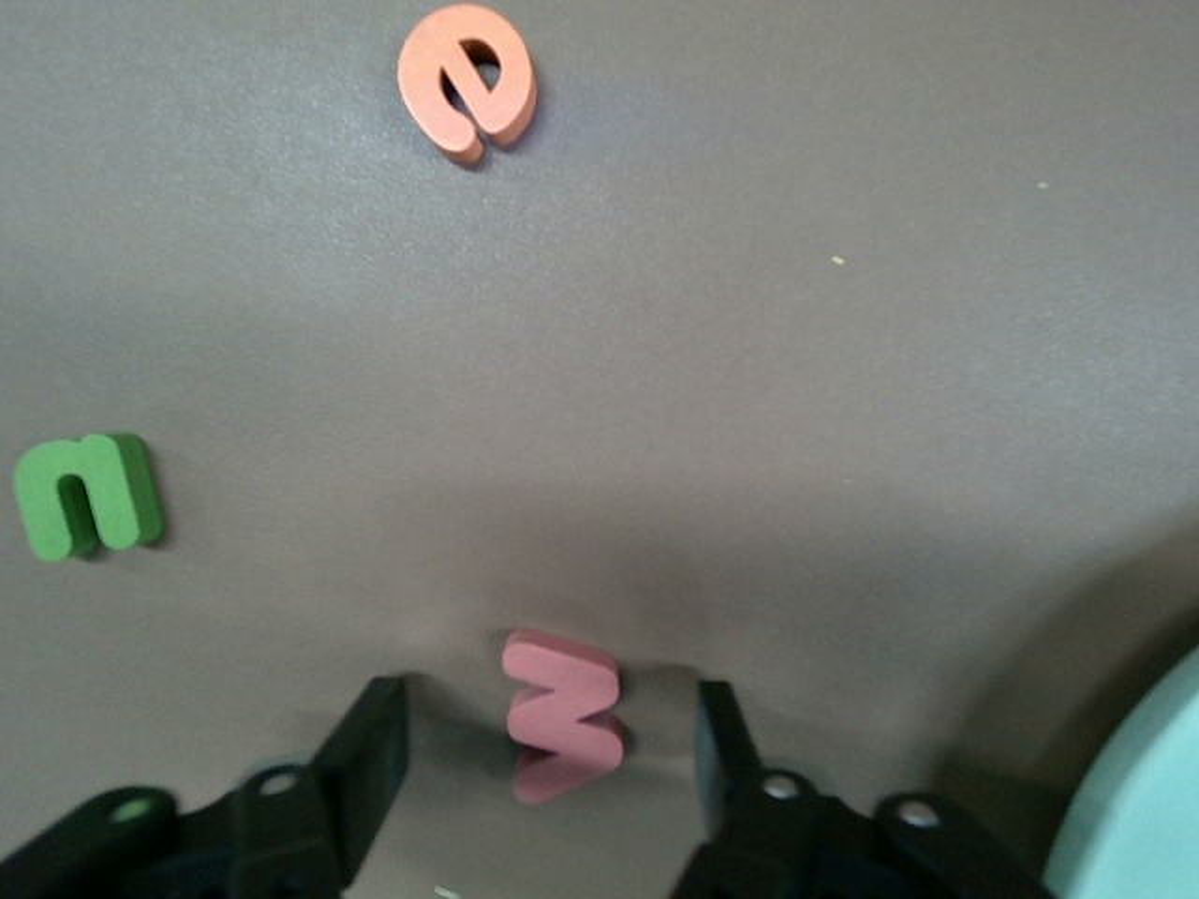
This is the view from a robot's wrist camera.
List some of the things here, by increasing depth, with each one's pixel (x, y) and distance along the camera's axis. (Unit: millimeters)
- light teal round object: [1130, 828], 135 mm
- orange letter: [448, 44], 137 mm
- green letter: [72, 497], 149 mm
- pink letter: [568, 733], 154 mm

